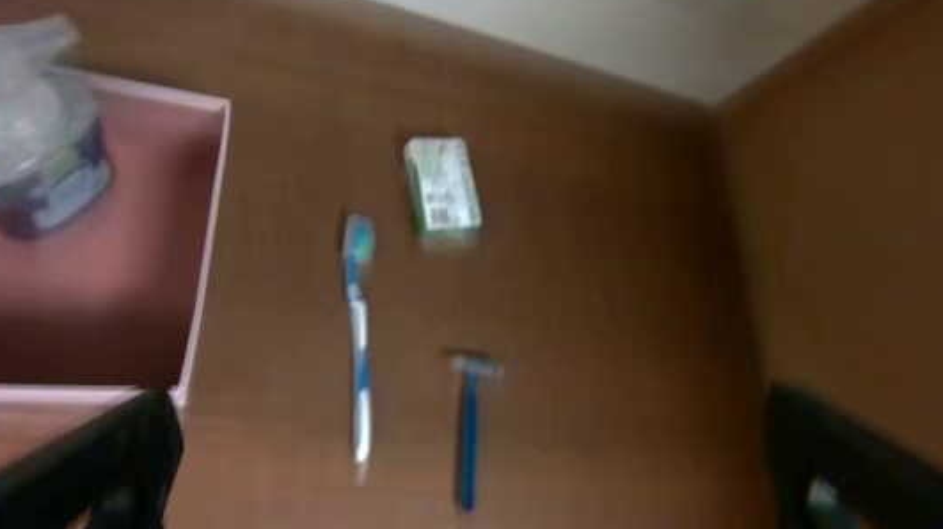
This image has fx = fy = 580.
(1) From the wrist camera view, how far is the toothbrush at pixel <357, 229> from the fingertips? Report lengths in centimeters. Return JSON.
Solution: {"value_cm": 39.0}
